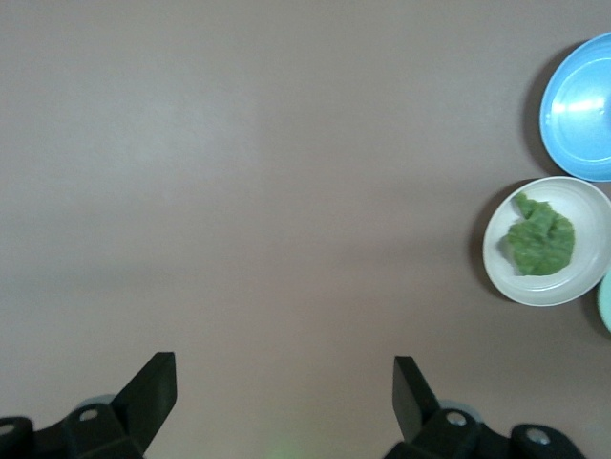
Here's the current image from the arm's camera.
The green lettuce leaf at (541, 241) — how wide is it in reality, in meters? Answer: 0.098 m
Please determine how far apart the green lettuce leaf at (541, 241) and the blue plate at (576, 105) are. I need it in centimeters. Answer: 19.7 cm
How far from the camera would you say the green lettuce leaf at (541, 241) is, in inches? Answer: 21.3 in
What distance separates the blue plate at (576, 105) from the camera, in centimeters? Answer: 52.0 cm
